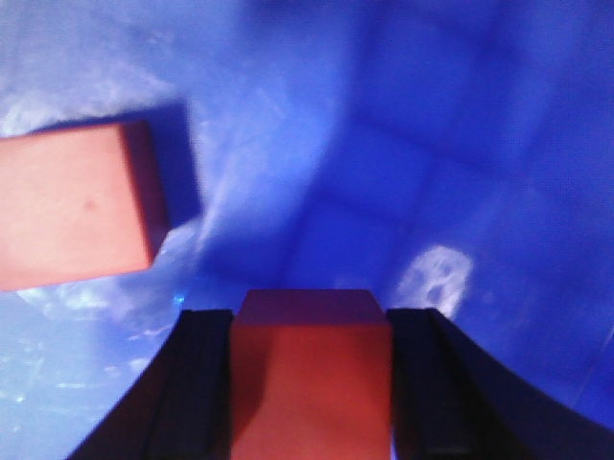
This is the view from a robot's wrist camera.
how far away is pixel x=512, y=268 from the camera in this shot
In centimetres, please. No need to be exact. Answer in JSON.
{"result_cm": 18}
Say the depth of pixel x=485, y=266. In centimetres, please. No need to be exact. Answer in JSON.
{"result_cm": 18}
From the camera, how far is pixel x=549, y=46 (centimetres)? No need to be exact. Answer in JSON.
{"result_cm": 17}
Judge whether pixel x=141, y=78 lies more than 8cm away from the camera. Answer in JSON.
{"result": true}
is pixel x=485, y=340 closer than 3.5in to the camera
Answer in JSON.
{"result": false}
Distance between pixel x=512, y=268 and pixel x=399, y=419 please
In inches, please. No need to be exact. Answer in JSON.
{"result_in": 4}
